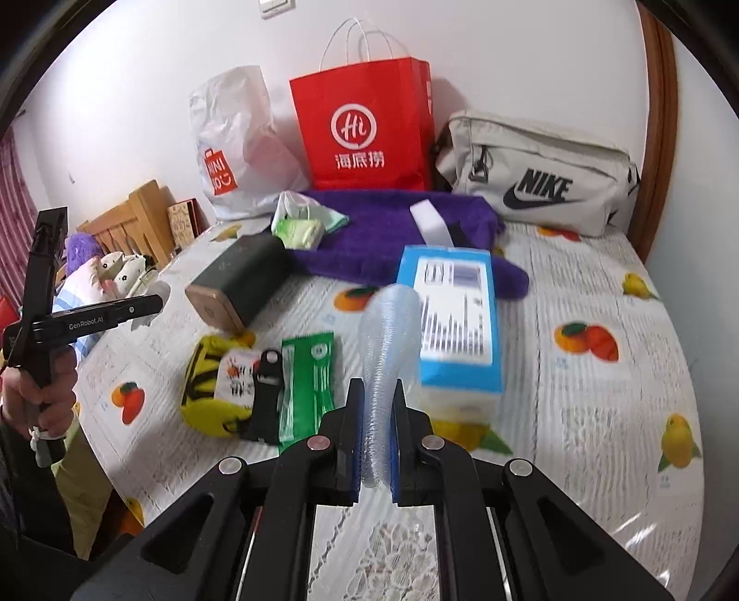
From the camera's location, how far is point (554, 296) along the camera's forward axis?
0.960 ft

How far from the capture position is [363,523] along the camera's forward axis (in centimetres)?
15.9

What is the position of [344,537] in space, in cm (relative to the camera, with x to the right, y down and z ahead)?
(-2.1, 15.4, 15.1)

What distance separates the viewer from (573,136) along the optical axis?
1.031ft

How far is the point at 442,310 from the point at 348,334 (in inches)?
4.41

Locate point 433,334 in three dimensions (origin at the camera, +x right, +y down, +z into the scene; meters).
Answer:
(0.042, 0.015, 0.201)

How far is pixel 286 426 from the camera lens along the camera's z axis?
0.214 metres

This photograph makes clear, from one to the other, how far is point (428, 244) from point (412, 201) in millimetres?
160

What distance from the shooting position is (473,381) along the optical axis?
0.173m

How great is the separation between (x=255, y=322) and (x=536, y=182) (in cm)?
45.3

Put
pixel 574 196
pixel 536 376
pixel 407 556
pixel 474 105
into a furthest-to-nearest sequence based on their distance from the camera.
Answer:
pixel 474 105 → pixel 574 196 → pixel 536 376 → pixel 407 556

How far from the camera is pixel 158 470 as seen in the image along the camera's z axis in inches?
7.32

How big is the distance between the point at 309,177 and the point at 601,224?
581 mm

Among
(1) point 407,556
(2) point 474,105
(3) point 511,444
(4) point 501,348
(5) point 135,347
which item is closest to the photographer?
(1) point 407,556

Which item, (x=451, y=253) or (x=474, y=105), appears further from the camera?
(x=474, y=105)

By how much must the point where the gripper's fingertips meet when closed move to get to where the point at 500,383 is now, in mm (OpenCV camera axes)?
(81, 9, 41)

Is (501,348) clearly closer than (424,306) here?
No

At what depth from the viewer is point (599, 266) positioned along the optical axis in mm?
323

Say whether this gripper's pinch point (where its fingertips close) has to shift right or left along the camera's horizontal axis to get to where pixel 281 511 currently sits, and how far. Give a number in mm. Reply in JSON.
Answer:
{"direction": "left", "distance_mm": 22}

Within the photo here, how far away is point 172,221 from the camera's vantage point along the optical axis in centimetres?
81.2

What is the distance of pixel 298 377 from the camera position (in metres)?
0.246

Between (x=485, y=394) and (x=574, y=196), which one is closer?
(x=485, y=394)

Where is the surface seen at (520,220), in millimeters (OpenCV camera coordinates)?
(243, -158, 415)

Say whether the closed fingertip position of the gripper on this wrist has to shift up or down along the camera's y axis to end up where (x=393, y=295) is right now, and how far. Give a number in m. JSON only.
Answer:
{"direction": "up", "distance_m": 0.047}

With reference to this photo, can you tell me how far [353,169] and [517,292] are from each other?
36.1 cm

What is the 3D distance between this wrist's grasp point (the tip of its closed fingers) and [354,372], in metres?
0.130

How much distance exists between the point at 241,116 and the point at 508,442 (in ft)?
1.993
